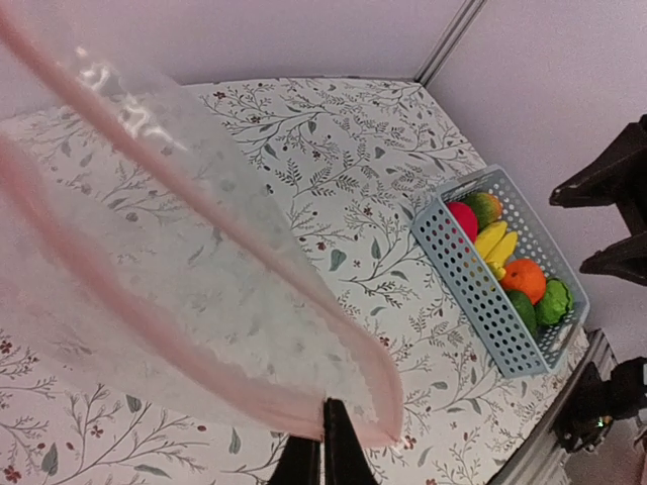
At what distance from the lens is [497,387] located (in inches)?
16.03

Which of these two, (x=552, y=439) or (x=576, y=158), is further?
(x=576, y=158)

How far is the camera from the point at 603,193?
0.178m

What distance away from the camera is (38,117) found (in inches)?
13.83

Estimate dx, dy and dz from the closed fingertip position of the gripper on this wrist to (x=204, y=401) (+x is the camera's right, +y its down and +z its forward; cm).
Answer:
(-11.0, 10.2, 19.5)

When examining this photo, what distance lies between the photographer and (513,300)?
15.90 inches

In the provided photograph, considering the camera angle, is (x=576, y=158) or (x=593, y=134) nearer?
(x=593, y=134)

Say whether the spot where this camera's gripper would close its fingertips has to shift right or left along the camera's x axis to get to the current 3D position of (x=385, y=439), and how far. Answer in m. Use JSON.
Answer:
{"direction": "right", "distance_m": 0.070}

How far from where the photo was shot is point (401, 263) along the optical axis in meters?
0.453

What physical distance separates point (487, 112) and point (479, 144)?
7.9cm

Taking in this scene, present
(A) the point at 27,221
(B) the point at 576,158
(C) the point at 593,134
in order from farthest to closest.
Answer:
1. (B) the point at 576,158
2. (C) the point at 593,134
3. (A) the point at 27,221

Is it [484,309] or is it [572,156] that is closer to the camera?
[484,309]

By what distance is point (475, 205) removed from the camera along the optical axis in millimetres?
502

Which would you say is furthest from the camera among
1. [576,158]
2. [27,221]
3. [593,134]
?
[576,158]

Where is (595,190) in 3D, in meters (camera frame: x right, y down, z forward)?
(0.183, -0.032, 0.178)

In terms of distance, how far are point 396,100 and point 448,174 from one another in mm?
196

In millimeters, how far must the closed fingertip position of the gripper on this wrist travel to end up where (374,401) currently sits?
286

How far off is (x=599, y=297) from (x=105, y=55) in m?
0.987

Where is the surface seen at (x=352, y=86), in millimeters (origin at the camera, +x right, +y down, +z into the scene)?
(61, -298, 629)

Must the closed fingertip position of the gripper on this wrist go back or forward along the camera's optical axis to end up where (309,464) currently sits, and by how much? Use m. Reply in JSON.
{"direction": "back", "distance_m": 0.031}

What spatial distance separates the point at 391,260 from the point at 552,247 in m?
0.293

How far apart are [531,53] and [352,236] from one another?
55.2 cm

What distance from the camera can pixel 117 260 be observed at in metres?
0.320

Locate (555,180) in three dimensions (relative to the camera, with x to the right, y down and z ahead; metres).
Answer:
(0.481, -0.120, 0.590)

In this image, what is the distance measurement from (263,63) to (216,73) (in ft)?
0.273

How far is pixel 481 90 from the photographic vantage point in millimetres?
675

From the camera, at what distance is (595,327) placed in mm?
580
